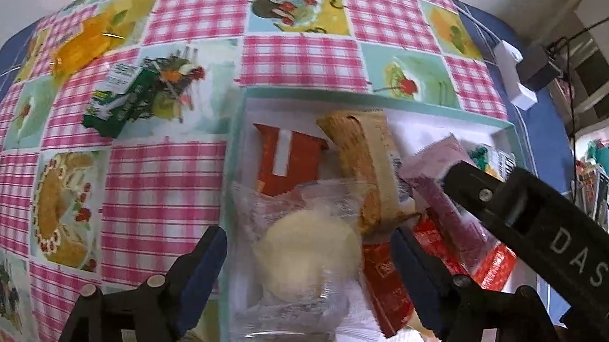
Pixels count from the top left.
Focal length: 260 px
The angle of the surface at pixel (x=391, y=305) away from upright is 65 deg.
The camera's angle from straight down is 19 deg.
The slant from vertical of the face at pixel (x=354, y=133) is 42 deg.
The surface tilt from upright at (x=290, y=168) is 89 deg.
